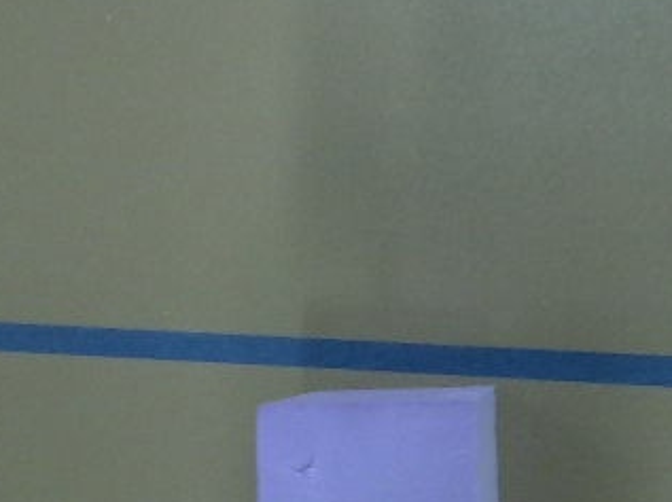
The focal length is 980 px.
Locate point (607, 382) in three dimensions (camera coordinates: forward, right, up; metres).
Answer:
(0.309, 0.088, -0.043)

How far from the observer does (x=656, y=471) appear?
11.94 inches

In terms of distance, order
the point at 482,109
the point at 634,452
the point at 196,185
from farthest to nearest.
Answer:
1. the point at 196,185
2. the point at 482,109
3. the point at 634,452

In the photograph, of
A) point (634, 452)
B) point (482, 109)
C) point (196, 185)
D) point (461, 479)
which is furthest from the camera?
point (196, 185)

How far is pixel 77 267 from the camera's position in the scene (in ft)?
1.161

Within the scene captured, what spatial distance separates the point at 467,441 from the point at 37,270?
0.176 m

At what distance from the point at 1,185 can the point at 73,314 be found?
0.054m

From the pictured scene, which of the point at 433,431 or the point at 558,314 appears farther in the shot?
the point at 558,314

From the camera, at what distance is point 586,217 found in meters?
0.315

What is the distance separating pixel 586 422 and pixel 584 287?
0.044 meters

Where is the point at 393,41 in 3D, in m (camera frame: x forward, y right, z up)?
(0.334, 0.020, 0.072)

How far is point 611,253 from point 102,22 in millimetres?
196

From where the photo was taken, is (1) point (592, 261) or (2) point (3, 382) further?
(2) point (3, 382)

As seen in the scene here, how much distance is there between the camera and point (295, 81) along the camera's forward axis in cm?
34.1

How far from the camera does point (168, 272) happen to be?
1.136 ft

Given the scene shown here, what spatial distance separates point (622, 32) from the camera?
31.7cm

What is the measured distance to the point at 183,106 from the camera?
1.147 ft

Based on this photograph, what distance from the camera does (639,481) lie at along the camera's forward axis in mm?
304

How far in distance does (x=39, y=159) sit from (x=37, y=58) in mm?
37

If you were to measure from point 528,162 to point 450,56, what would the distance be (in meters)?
0.045

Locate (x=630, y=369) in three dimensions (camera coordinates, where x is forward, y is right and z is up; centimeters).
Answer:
(30.7, 9.5, -3.8)

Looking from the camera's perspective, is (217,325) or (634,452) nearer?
(634,452)

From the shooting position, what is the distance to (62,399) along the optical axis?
1.152 ft
